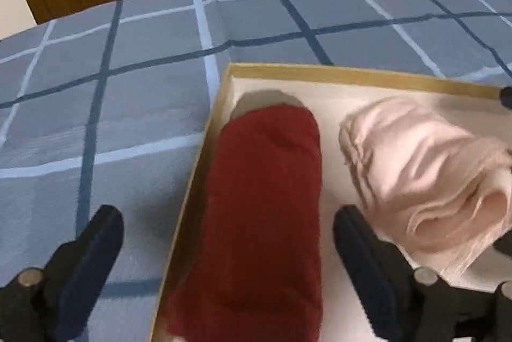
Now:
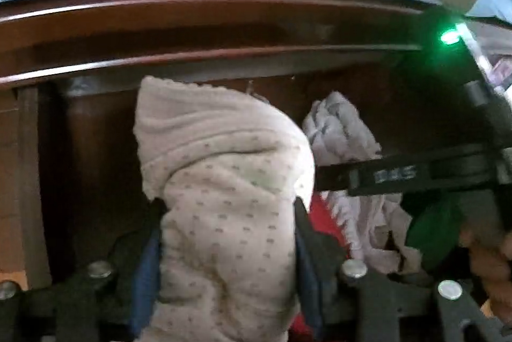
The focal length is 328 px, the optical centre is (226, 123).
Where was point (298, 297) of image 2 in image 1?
on the gripper
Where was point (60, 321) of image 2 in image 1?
on the gripper
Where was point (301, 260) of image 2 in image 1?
on the gripper
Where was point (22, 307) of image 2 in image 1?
on the gripper
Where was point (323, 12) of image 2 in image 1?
out of view
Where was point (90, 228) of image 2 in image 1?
out of view
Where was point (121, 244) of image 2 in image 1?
on the gripper
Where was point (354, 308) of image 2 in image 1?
on the gripper
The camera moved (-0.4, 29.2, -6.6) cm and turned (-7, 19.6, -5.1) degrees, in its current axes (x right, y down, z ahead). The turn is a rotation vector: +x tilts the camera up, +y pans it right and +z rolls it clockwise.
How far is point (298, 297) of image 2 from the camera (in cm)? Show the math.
In image 1: it moves with the camera, so can't triangulate
Estimated depth ≈ 9.0 cm
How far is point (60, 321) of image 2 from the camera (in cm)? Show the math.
In image 1: it moves with the camera, so can't triangulate
Estimated depth ≈ 6.0 cm
